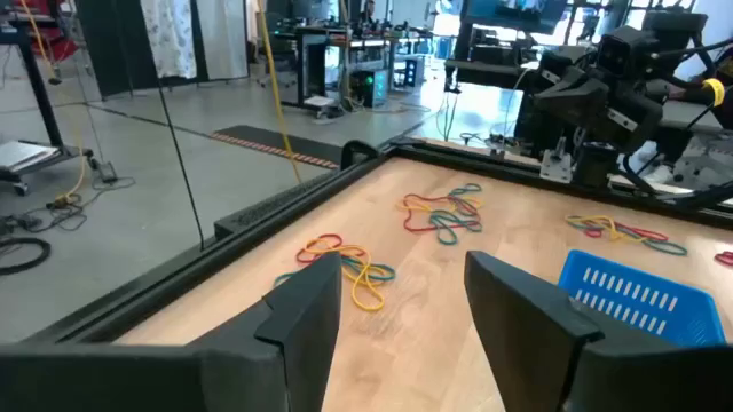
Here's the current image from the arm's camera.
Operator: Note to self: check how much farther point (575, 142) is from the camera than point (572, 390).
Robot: about 0.58 meters
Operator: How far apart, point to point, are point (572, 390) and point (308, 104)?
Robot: about 4.52 meters
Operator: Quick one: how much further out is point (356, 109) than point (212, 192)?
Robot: about 2.34 meters
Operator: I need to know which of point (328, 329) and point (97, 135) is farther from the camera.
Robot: point (97, 135)
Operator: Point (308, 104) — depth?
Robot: about 4.33 meters
